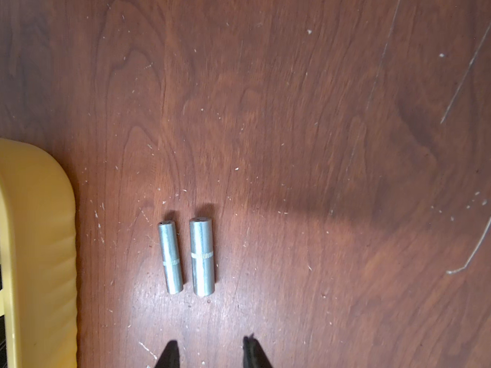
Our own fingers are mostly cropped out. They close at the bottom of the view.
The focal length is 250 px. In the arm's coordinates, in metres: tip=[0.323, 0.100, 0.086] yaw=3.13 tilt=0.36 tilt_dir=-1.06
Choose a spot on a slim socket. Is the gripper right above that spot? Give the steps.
Slim socket: at (166, 227)
Going straight down, the gripper lands at: (239, 278)
Error right in the image ≈ -0.047 m
Error up in the image ≈ 0.032 m
Image right, in the arm's axes = (cos(yaw), sin(yaw)) = (cos(3.13), sin(3.13)) = (-1.000, 0.012)
Image up, in the arm's axes = (-sin(yaw), cos(yaw)) = (-0.012, -1.000)
Move = error right * image right + error up * image up = -0.047 * (-1.000, 0.012) + 0.032 * (-0.012, -1.000) = (0.047, -0.033) m
New position = tip + move = (0.323, 0.100) + (0.047, -0.033) = (0.370, 0.067) m
Length of the move = sqrt(0.047^2 + (-0.033)^2) = 0.057 m
Lined up (within 0.02 m)? 0.057 >= 0.02, so no
